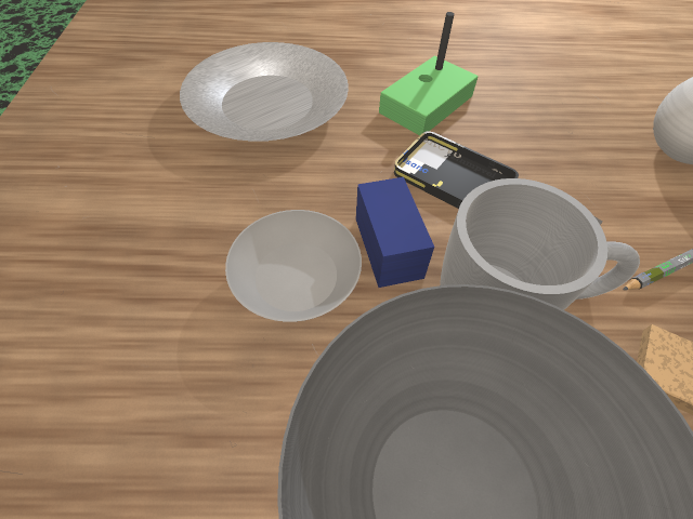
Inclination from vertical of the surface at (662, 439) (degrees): 19 deg
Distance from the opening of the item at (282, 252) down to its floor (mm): 17 millimetres
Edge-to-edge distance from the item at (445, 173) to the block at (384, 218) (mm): 31 millimetres
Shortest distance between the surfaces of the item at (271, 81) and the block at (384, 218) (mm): 83 millimetres
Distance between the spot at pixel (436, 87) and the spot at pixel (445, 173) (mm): 89 millimetres
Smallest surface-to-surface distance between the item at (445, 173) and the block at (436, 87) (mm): 5 millimetres
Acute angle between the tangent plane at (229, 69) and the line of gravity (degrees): 63 deg
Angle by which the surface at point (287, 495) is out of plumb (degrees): 12 deg
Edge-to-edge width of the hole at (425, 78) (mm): 12 millimetres
